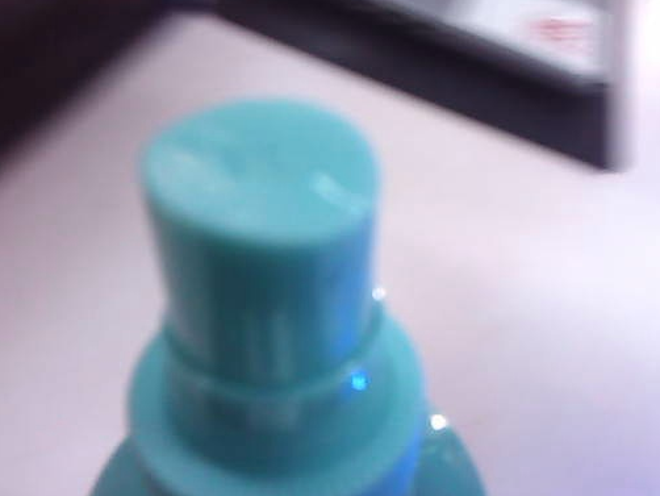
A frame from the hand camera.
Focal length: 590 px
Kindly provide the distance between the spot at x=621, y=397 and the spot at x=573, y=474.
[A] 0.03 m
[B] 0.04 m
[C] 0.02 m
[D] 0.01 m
B

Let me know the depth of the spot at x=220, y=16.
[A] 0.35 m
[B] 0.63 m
A

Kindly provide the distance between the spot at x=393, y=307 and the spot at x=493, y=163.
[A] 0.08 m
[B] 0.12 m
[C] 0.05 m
B

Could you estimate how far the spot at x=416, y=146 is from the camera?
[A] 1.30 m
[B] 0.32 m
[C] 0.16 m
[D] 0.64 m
B

